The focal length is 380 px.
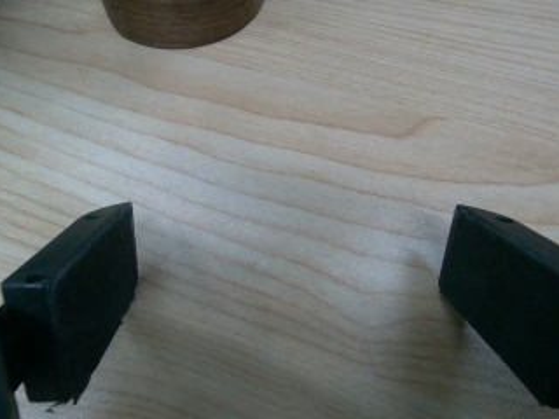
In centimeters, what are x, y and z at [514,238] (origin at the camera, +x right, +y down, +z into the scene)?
(4.3, 0.5, 7.3)

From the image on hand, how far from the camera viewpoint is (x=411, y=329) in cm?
9.8

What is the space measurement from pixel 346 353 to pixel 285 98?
0.08 m

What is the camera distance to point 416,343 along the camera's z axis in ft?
0.32

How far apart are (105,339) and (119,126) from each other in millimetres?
75

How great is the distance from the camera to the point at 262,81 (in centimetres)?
13.5

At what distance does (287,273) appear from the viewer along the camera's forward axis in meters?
0.10

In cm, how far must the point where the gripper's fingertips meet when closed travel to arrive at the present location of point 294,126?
3.9

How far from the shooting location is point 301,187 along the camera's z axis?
4.55 inches

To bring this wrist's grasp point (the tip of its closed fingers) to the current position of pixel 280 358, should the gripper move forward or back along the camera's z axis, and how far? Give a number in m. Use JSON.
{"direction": "back", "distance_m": 0.020}

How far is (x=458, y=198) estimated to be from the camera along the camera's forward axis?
0.12 m

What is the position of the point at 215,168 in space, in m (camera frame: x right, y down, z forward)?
(-0.020, -0.013, 0.117)

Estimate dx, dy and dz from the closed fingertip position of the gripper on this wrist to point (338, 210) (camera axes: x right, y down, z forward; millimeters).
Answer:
(17, -8, 0)

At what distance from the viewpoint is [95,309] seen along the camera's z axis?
0.07 metres

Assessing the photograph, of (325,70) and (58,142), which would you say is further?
(325,70)

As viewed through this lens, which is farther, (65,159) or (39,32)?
(39,32)

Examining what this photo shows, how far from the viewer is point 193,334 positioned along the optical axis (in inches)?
3.69

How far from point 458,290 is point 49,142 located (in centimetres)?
12.5

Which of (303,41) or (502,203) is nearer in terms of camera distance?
(502,203)

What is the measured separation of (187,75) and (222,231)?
2.48 inches

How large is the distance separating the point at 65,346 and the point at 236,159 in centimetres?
7.4

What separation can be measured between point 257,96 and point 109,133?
0.169 feet

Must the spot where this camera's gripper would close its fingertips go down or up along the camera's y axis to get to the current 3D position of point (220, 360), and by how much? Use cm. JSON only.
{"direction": "down", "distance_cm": 2.8}

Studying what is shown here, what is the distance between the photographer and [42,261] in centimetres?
6.0

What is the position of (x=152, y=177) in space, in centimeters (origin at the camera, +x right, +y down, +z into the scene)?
(-3.9, -1.0, 11.4)
